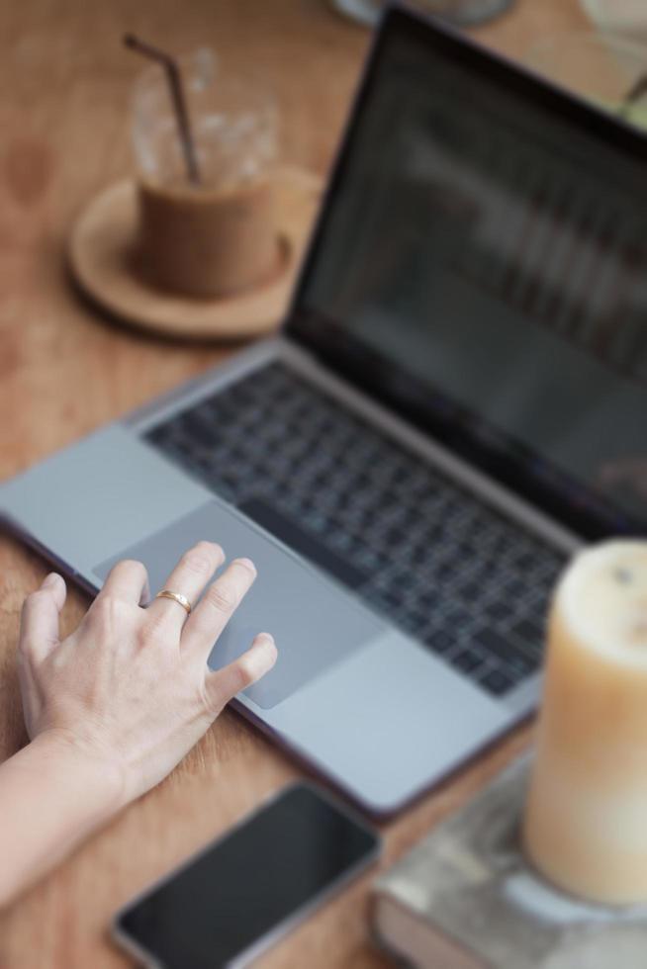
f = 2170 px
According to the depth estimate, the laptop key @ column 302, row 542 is 1.06 m from the camera.
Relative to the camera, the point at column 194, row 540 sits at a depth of 0.74 m.
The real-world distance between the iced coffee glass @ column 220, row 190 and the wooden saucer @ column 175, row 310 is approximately 0.08 m.
